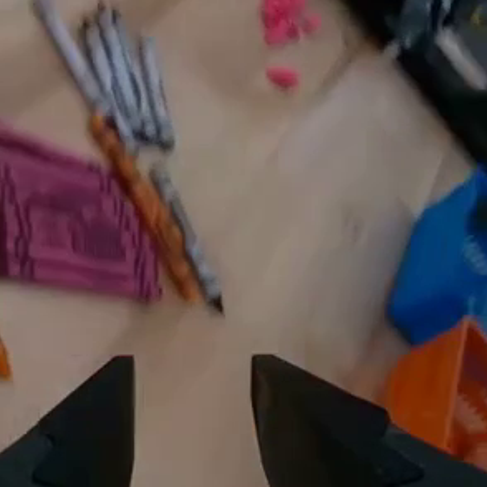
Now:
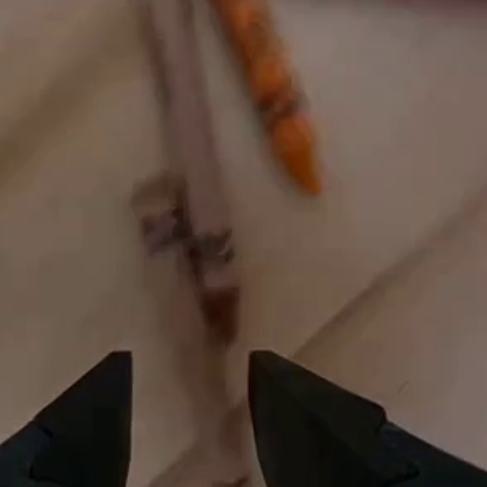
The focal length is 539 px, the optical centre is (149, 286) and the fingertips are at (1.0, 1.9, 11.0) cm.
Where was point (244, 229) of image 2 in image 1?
out of view
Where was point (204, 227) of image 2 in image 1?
out of view
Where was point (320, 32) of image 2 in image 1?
[0, 302]
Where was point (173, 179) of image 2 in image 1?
out of view
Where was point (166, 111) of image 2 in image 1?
out of view
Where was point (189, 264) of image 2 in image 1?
out of view
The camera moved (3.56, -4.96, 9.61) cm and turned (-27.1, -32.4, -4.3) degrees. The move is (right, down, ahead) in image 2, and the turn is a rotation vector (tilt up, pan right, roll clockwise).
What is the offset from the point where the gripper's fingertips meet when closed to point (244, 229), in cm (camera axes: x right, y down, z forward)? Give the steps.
Match in image 1: out of view, so can't triangulate
Depth by eye ≈ 12.0 cm
Right of the camera = (x − centre x) × depth / focal length = (244 − 149) × 12.0 / 539 = 2.1 cm
Down from the camera = (y − centre y) × depth / focal length = (229 − 286) × 12.0 / 539 = -1.3 cm
Offset = (right, down, depth) − fingertips = (2.1, -1.3, 12.0) − (1.0, 1.9, 11.0) = (1.1, -3.2, 1.0) cm
Between the fingers? no
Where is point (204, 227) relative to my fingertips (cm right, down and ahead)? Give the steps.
Match in image 1: out of view, so can't triangulate
Depth by eye ≈ 11.6 cm
Right of the camera = (x − centre x) × depth / focal length = (204 − 149) × 11.6 / 539 = 1.2 cm
Down from the camera = (y − centre y) × depth / focal length = (227 − 286) × 11.6 / 539 = -1.3 cm
Offset = (right, down, depth) − fingertips = (1.2, -1.3, 11.6) − (1.0, 1.9, 11.0) = (0.2, -3.2, 0.6) cm
Between the fingers? no
